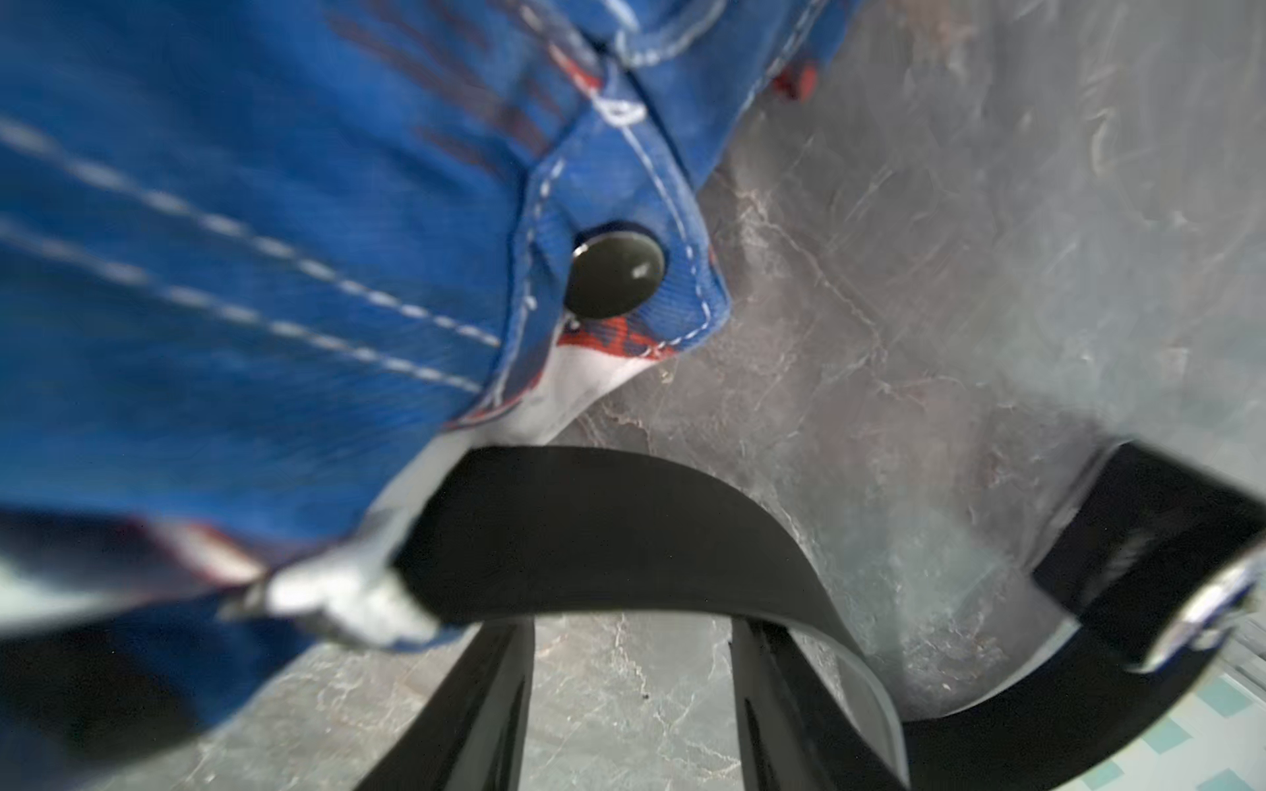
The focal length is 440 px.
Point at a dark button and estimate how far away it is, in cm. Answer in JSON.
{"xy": [617, 262], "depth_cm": 7.3}
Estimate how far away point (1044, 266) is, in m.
0.12
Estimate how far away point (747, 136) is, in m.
0.09
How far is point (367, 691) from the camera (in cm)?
12.1
